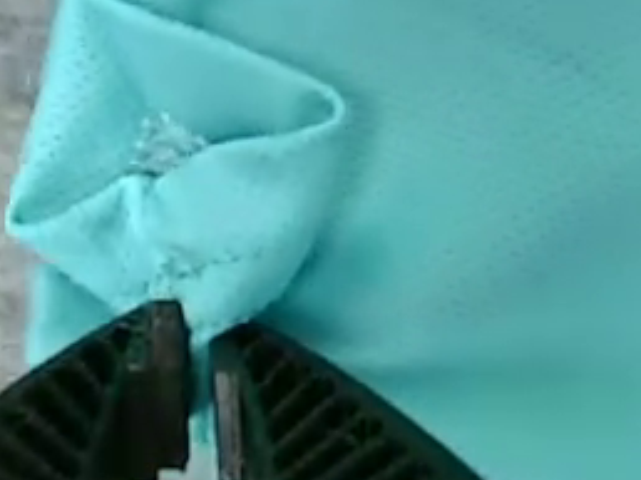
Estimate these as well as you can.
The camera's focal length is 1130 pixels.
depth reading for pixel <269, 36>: 5 in.
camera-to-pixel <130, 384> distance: 5 in.
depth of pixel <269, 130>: 5 in.
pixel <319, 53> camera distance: 5 in.
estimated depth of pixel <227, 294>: 5 in.
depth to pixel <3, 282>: 6 in.
